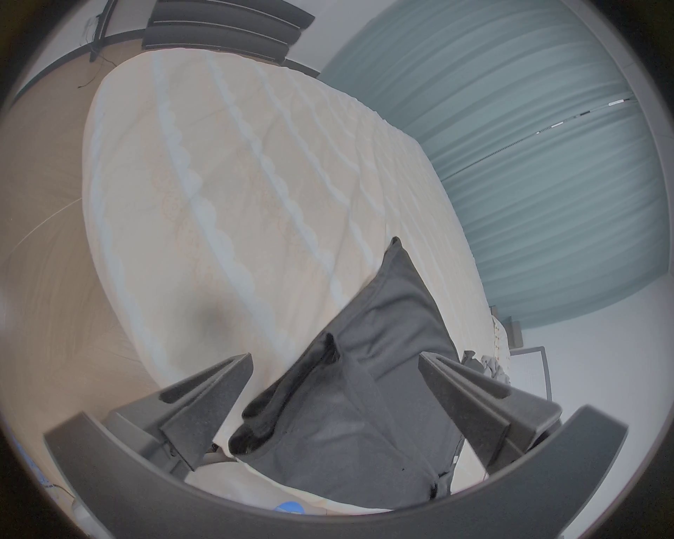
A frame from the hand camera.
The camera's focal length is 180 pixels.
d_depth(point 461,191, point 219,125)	104.2 centimeters.
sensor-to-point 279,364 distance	12.4 centimeters.
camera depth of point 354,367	15.8 centimeters.
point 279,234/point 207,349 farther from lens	Point 279,234.
